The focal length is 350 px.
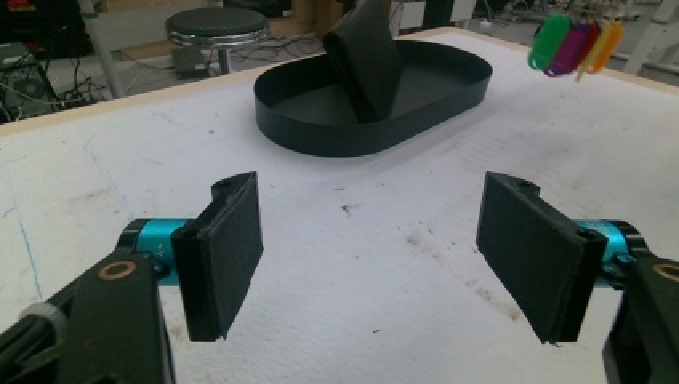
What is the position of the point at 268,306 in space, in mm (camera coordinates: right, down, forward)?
(-37, 60, 181)

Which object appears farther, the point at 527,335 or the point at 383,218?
the point at 383,218

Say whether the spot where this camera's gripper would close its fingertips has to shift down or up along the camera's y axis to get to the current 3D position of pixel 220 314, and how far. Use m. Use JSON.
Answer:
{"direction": "down", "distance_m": 0.020}

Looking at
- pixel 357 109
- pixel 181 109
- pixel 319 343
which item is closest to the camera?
pixel 319 343

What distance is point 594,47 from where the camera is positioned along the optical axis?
0.311 m

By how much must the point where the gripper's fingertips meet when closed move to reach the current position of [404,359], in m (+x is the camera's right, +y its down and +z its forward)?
(0.021, 0.072, 0.050)

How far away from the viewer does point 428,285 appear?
19.7cm

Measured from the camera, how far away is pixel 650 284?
2.42 inches

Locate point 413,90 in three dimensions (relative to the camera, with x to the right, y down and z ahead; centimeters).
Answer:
(8.9, -12.2, 41.5)

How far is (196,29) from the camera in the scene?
99.3 cm

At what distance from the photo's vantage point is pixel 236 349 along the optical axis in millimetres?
163

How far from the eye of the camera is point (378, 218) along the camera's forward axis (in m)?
0.238

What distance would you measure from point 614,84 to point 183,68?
204.4cm

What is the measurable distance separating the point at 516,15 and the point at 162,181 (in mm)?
4073

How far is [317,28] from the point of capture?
8.736 ft

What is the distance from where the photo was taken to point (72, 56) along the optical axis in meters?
1.918

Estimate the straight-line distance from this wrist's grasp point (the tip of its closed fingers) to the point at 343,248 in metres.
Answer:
0.105

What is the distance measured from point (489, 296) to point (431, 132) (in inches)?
7.27

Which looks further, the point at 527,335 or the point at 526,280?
the point at 527,335

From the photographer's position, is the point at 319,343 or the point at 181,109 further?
the point at 181,109

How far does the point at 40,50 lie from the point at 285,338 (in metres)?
2.492

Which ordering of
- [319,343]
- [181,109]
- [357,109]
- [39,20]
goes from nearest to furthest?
[319,343] → [357,109] → [181,109] → [39,20]

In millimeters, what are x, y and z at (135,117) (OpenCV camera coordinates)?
(-196, -72, 332)

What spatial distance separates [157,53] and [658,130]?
240.9 cm

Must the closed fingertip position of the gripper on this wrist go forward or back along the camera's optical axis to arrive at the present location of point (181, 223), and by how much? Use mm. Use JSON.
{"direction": "back", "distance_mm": 31}

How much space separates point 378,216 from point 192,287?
0.572ft

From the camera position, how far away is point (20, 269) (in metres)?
0.191
